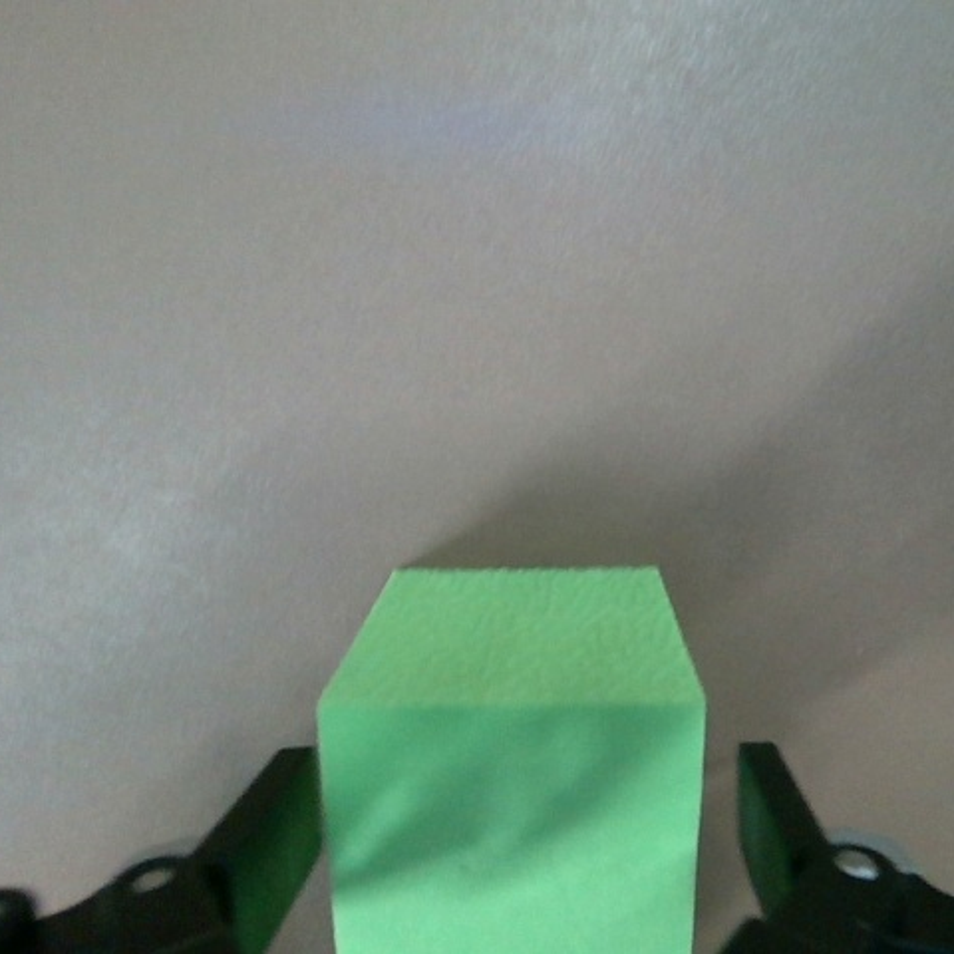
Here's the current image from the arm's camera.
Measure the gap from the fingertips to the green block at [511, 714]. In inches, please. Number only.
2
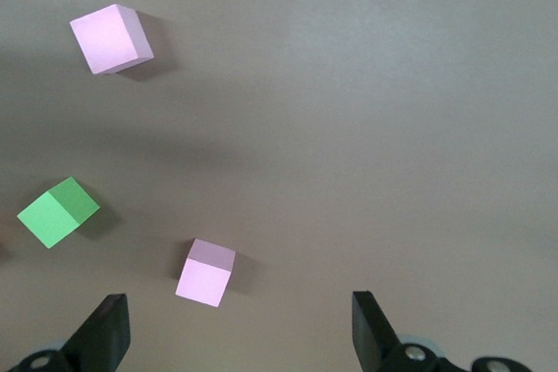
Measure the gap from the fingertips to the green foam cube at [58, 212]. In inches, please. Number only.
16
